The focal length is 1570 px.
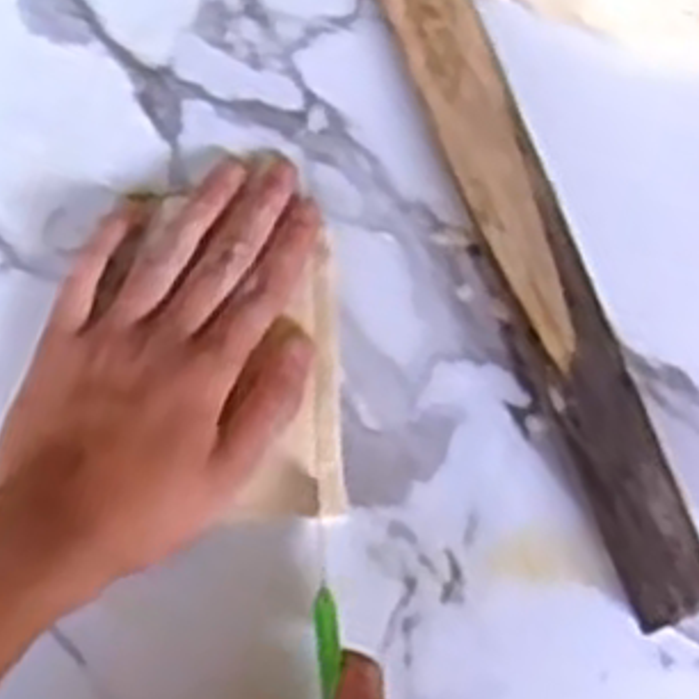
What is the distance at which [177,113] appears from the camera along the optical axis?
2.128ft

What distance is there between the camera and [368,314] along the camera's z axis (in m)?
0.643

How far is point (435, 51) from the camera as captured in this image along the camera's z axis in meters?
0.643

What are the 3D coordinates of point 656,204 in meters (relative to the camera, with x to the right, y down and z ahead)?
(0.131, -0.062, 0.664)

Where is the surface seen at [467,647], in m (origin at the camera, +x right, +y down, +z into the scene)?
(0.045, 0.113, 0.620)

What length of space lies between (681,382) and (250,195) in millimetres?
194

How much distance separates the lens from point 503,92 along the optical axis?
24.98 inches

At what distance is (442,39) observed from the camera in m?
0.642

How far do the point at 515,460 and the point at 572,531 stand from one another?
3.5cm

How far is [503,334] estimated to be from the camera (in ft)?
2.117

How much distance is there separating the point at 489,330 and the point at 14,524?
0.205 m

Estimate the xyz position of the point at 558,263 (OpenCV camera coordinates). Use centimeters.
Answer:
(8.2, -3.4, 61.5)

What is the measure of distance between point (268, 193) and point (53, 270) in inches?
3.62

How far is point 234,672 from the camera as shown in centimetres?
62.2

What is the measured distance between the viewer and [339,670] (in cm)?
57.4

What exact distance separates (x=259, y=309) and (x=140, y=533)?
0.097 metres

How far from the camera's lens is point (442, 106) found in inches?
25.23

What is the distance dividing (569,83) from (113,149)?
0.645 ft
